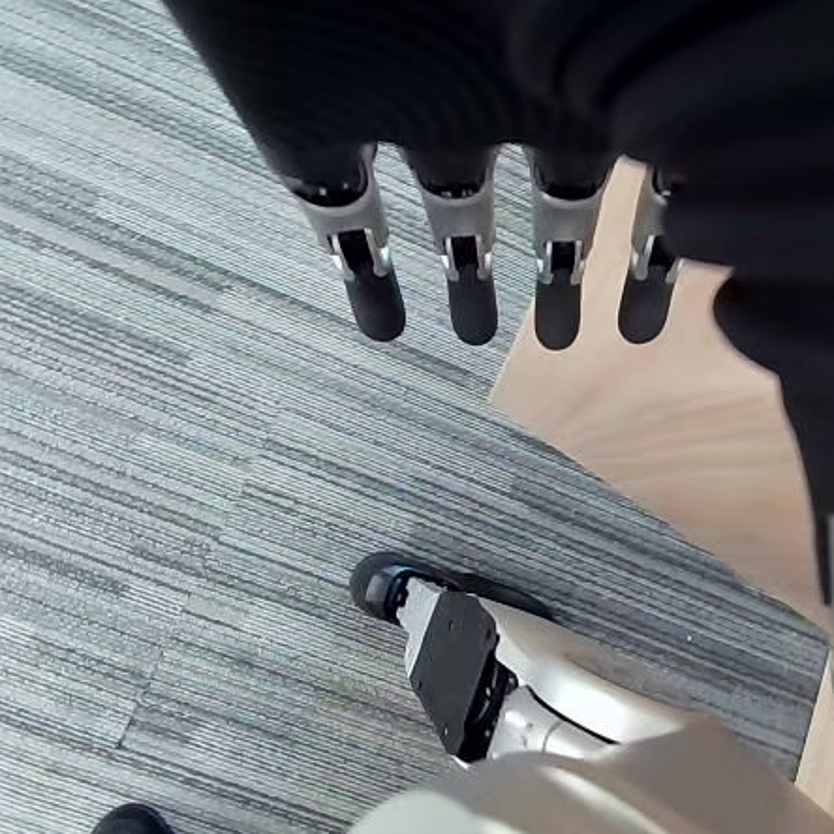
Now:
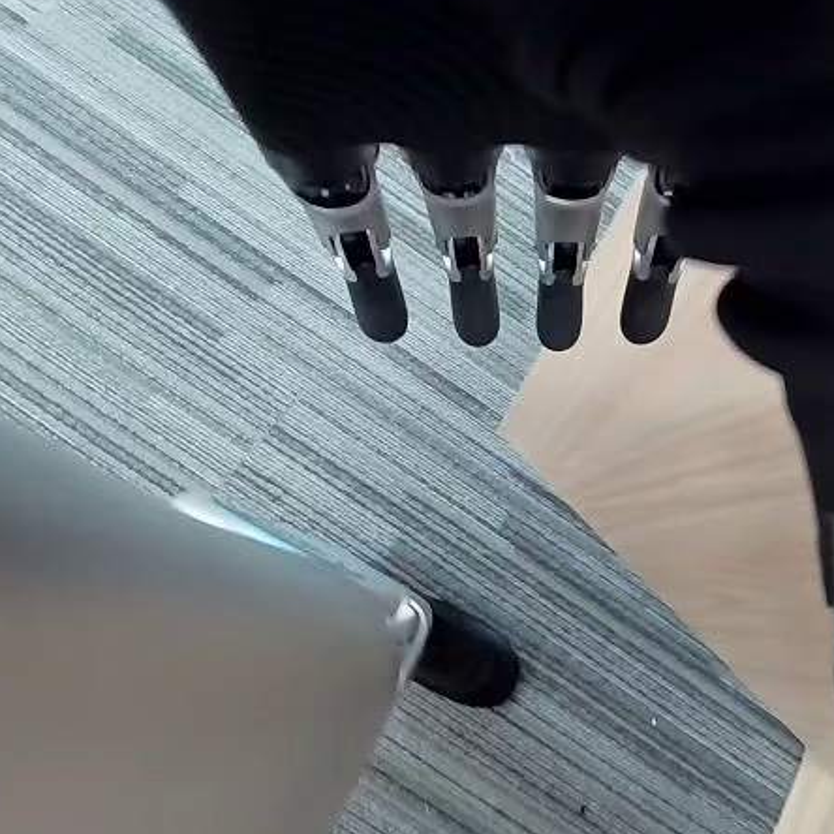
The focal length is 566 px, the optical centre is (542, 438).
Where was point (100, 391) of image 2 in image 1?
[87, 443]
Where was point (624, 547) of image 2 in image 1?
[634, 493]
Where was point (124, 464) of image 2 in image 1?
[135, 509]
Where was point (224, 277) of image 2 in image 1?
[171, 295]
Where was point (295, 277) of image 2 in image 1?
[243, 278]
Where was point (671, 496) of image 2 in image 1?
[671, 460]
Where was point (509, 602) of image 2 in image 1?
[534, 559]
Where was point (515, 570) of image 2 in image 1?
[533, 528]
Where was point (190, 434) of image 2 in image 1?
[187, 467]
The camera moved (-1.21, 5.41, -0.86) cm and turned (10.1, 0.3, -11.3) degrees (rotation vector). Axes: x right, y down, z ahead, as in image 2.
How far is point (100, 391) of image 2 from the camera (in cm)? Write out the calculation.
In image 1: (87, 443)
Lens distortion: small
Without the rotation = (87, 443) rotated by (-10.1, -0.3, 11.3) degrees = (79, 452)
Disparity in y = 452 - 391 = 61 px
Pixels from centre = 452 - 438 = 14 px
Depth = (focal length * move down - pixels from centre * move ahead) / disparity = (566 * 5.41 - 14 * (-0.86)) / 61 = (3062.06 - (-12.04)) / 61 = 3074.1 / 61 = 50.4 cm
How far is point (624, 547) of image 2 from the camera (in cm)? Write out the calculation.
In image 1: (634, 493)
Lens distortion: small
Without the rotation = (634, 493) rotated by (-10.1, -0.3, 11.3) degrees = (611, 613)
Disparity in y = 613 - 547 = 66 px
Pixels from centre = 613 - 438 = 175 px
Depth = (focal length * move down - pixels from centre * move ahead) / disparity = (566 * 5.41 - 175 * (-0.86)) / 66 = (3062.06 - (-150.5)) / 66 = 3212.56 / 66 = 48.7 cm
